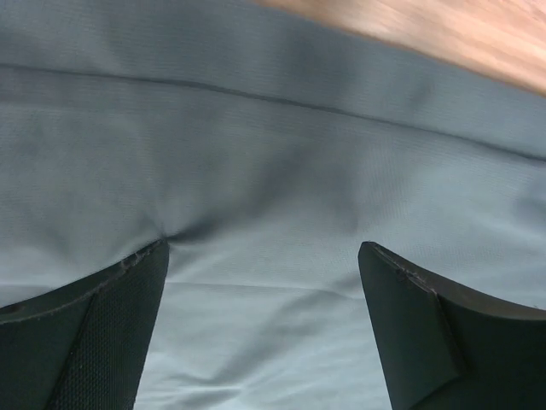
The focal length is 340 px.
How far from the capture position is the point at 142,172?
0.13m

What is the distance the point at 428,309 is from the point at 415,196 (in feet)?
0.24

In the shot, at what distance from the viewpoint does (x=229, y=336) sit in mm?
203

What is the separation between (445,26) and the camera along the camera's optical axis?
10.7cm

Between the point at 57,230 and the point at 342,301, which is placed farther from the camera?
the point at 342,301

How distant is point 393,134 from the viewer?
130 millimetres

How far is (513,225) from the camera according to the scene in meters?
0.17

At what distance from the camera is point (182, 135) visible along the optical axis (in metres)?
0.12

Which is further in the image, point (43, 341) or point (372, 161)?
point (372, 161)

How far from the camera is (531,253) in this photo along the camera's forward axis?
0.18 metres

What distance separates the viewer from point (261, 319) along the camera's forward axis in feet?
0.64

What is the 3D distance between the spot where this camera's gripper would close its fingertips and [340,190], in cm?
4.1

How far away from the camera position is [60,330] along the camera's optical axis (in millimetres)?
70

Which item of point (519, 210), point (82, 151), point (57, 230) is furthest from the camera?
point (519, 210)

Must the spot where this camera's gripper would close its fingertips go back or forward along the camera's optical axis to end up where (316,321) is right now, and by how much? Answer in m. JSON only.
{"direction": "forward", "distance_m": 0.054}

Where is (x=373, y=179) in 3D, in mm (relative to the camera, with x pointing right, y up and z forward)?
(42, 11, 142)

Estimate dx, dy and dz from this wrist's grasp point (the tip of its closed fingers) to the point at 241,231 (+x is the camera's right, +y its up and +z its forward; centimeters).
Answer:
(-1.1, 0.7, 0.2)

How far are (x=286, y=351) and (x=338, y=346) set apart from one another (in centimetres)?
3.5

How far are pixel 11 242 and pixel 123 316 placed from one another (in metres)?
0.08

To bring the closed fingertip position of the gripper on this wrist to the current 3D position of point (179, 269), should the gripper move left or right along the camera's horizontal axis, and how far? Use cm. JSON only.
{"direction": "left", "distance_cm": 4.2}

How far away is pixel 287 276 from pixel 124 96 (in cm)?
11.2

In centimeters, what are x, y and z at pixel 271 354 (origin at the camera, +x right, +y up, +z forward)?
(-0.1, -9.8, 22.2)

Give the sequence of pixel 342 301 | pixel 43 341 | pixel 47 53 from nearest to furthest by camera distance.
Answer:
pixel 43 341 < pixel 47 53 < pixel 342 301

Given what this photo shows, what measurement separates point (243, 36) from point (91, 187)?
0.265 feet

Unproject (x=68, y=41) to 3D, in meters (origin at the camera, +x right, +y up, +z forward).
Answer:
(-0.061, 0.049, 0.098)

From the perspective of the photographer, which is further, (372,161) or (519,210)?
(519,210)

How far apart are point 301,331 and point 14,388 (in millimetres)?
167
